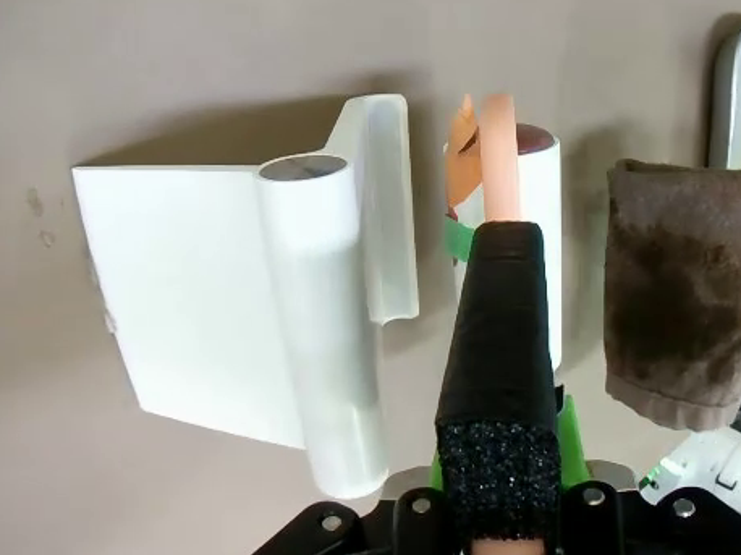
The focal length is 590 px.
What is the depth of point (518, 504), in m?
0.09
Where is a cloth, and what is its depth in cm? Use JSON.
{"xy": [696, 235], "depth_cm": 31.0}
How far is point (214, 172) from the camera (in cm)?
15.7
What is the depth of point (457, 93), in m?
0.27
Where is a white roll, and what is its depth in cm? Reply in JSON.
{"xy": [308, 191], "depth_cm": 13.6}
